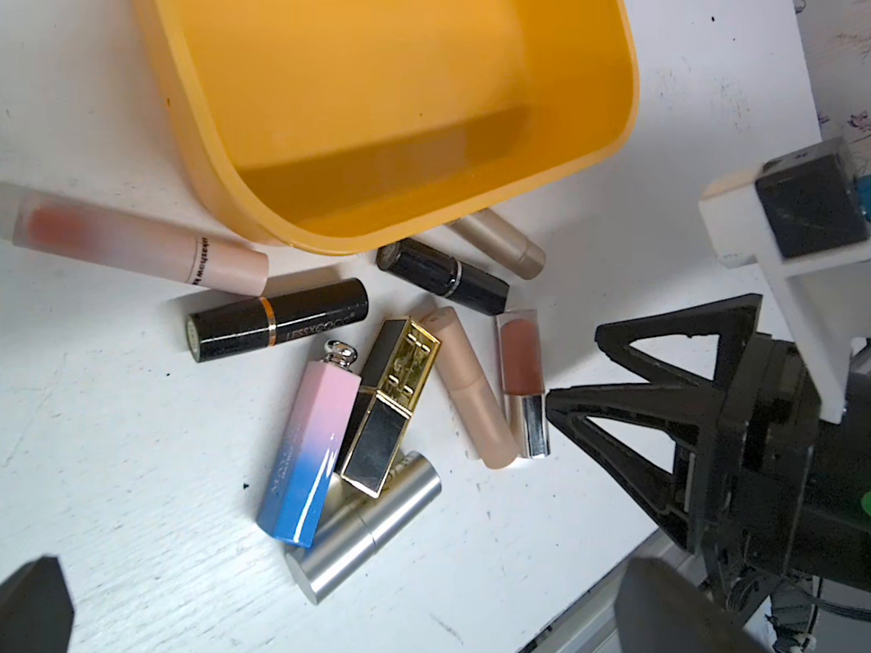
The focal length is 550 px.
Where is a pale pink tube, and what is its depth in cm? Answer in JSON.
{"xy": [460, 369], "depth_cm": 27.9}
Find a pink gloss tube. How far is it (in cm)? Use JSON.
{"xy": [116, 239], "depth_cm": 20.3}
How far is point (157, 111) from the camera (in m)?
0.229
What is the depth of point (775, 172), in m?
0.189
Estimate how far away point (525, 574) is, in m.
0.310
